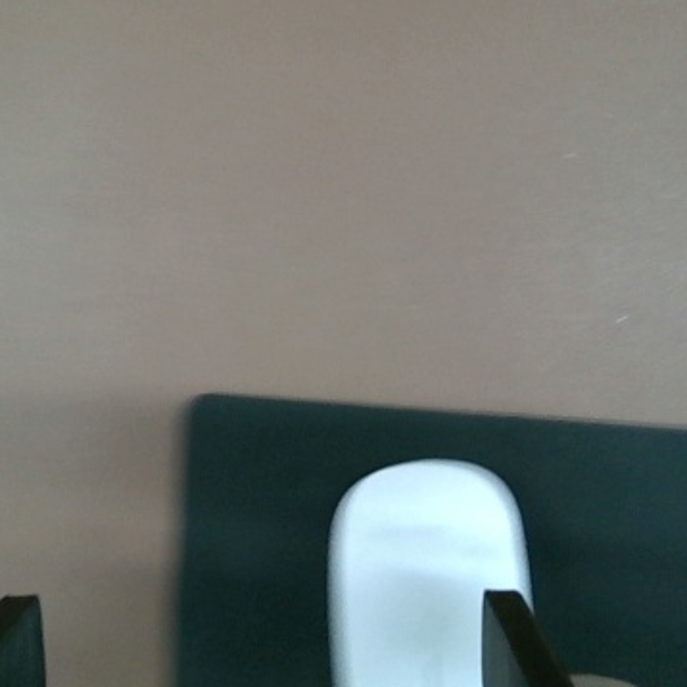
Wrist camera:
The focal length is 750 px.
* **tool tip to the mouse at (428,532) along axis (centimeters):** 7.2
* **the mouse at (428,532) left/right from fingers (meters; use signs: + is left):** -0.047
